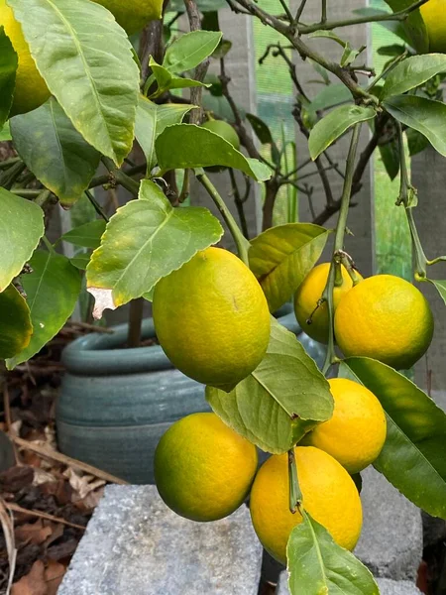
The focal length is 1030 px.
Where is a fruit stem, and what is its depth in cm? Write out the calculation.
Location: (340, 243)
Edge pixels: (324, 372), (356, 124)
Size in pixels = √((356 − 324)² + (372 − 124)²) = 250 px
Physical size ≈ 18.1 cm
Distance from the camera = focal length × physical size ÷ size in pixels = 1030 × 18.1 ÷ 250 = 74.6 cm
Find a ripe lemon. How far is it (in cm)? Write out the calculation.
Location: (212, 318)
Edge pixels: (198, 252), (226, 384)
Size in pixels = √((226 − 198)² + (384 − 252)²) = 135 px
Physical size ≈ 7.8 cm
Distance from the camera = focal length × physical size ÷ size in pixels = 1030 × 7.8 ÷ 135 = 59.5 cm
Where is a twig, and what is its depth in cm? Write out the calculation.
Location: (67, 461)
Edge pixels: (13, 439), (127, 484)
Size in pixels = √((127 − 13)² + (484 − 439)²) = 123 px
Physical size ≈ 17.5 cm
Distance from the camera = focal length × physical size ÷ size in pixels = 1030 × 17.5 ÷ 123 = 146.5 cm
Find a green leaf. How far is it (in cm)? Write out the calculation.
Location: (146, 246)
Edge pixels: (89, 292), (202, 207)
Size in pixels = √((202 − 89)² + (292 − 207)²) = 141 px
Physical size ≈ 7.8 cm
Distance from the camera = focal length × physical size ÷ size in pixels = 1030 × 7.8 ÷ 141 = 57.0 cm
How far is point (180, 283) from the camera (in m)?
0.596
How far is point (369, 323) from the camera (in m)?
0.716
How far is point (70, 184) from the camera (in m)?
0.643
